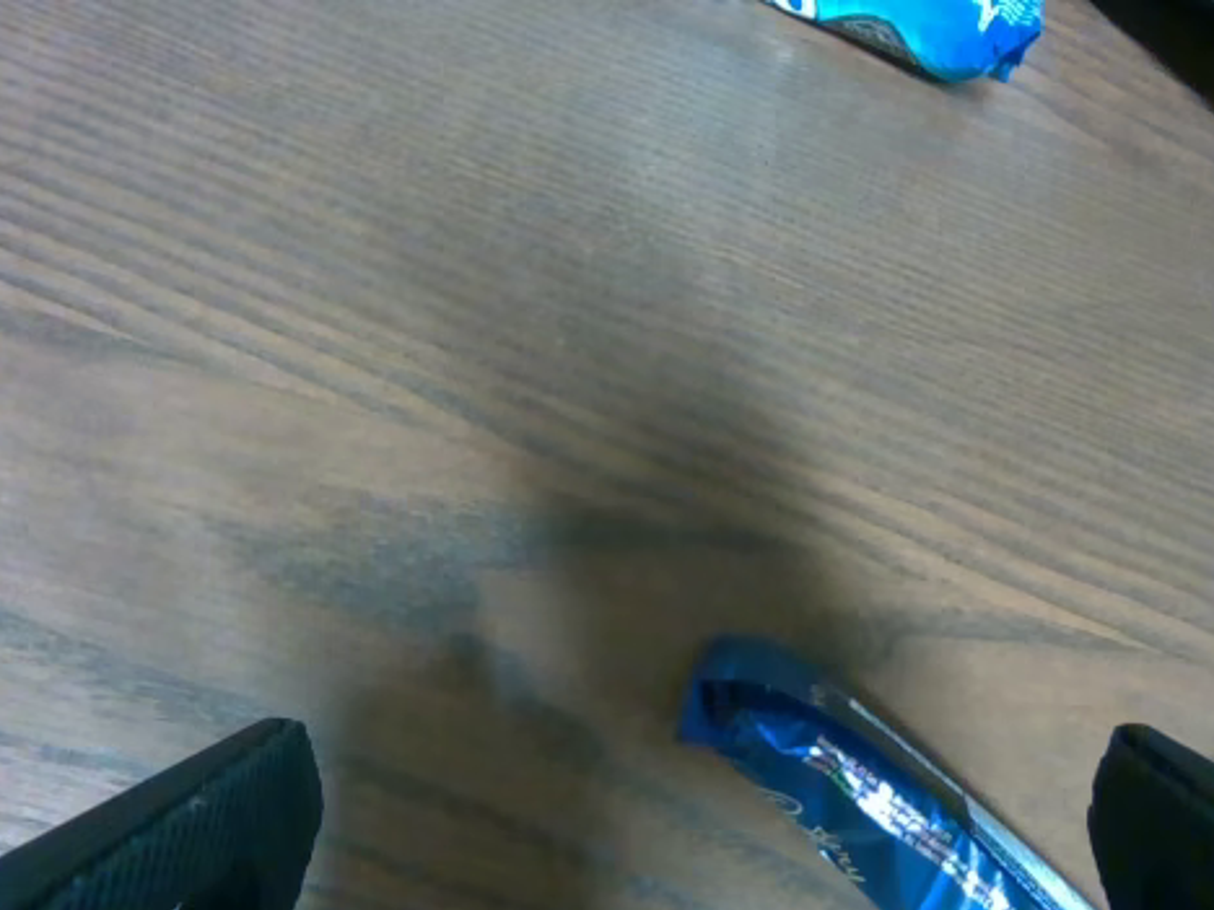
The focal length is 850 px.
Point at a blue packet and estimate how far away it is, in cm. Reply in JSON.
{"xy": [901, 807], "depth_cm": 17.3}
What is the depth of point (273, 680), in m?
0.176
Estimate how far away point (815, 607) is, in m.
0.210
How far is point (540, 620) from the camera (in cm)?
19.3
